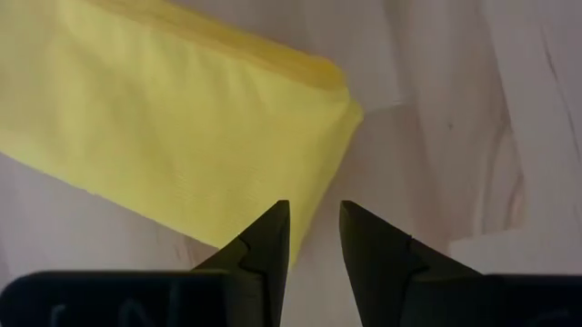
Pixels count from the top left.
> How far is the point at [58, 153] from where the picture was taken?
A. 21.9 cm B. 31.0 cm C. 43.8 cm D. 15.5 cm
D
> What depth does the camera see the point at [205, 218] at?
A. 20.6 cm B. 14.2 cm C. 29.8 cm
B
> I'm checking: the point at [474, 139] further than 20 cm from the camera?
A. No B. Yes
A
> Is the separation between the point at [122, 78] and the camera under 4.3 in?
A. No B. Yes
A
